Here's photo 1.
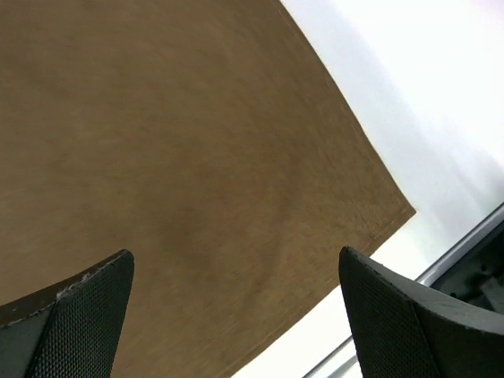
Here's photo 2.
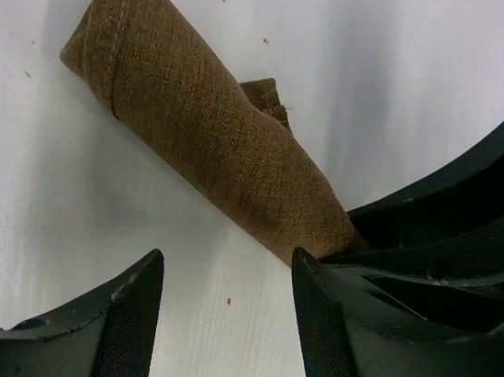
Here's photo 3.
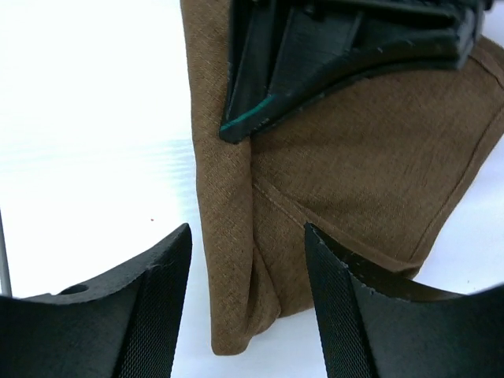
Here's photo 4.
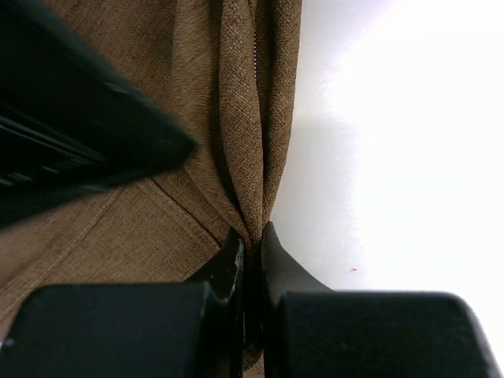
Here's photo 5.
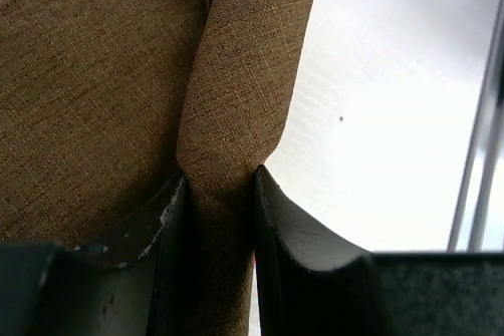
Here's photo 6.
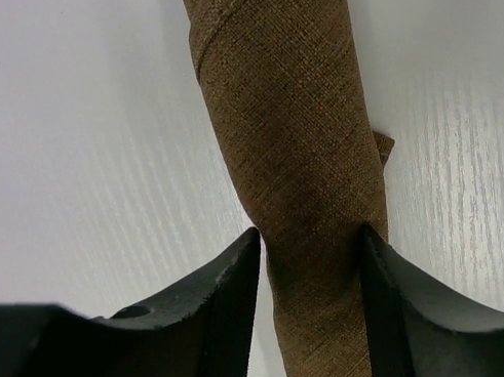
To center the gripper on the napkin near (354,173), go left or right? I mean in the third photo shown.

right

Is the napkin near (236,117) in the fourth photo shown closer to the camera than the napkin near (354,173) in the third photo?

yes

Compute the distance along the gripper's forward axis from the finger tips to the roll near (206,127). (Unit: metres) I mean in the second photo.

about 0.035 metres

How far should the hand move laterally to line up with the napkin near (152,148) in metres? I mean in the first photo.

0.070 metres left

